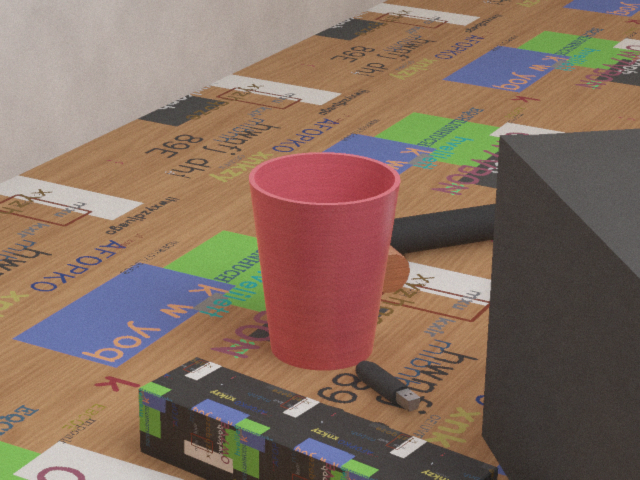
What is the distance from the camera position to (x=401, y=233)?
1071mm

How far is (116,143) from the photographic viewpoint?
129.1 cm

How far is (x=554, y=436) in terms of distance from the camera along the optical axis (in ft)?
2.449

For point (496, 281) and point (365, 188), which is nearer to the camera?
point (496, 281)

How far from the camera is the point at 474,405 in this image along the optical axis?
892 millimetres

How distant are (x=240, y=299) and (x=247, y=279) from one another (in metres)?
0.031

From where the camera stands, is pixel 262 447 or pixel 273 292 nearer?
pixel 262 447

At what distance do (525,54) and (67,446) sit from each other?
829mm

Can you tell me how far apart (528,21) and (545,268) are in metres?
0.957

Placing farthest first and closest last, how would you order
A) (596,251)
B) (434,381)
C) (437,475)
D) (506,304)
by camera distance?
(434,381)
(506,304)
(437,475)
(596,251)

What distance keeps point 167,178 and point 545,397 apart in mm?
527

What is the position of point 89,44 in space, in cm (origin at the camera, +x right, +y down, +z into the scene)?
(-18.2, -15.4, 126.9)

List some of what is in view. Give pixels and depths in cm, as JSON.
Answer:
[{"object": "plug", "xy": [387, 385], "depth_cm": 89.0}]

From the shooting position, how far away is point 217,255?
1.082m

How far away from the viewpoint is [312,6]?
5.207 ft

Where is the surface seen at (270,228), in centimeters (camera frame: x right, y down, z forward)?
(-2.8, -0.6, 89.7)

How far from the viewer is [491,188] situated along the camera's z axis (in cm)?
120.8

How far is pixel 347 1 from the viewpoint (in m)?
1.653
